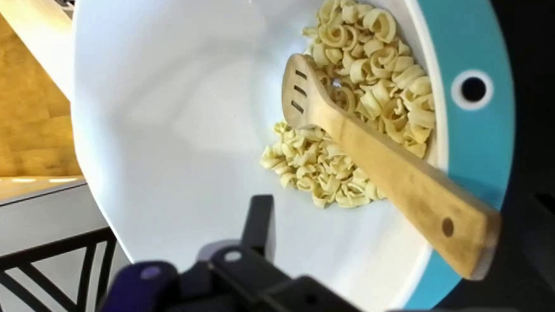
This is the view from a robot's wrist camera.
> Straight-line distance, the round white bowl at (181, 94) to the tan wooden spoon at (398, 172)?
248 mm
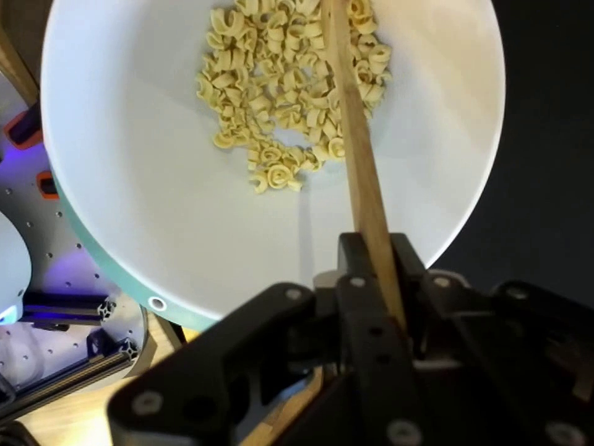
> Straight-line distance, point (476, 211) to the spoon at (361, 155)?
311 mm
